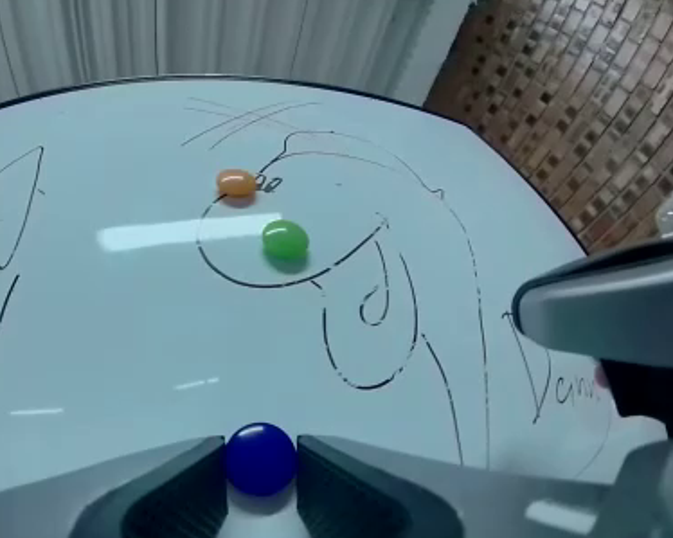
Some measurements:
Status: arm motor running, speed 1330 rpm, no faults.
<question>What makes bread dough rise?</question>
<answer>Yeast</answer>
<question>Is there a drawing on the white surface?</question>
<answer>Yes, there are black line drawings on it.</answer>
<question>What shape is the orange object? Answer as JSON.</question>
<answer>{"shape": "oval"}</answer>
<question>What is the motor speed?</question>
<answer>The motor speed is 1330 rpm.</answer>
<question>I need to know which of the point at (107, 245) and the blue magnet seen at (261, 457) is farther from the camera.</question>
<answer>The point at (107, 245).</answer>
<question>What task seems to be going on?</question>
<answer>Picking up or placing small colored objects</answer>
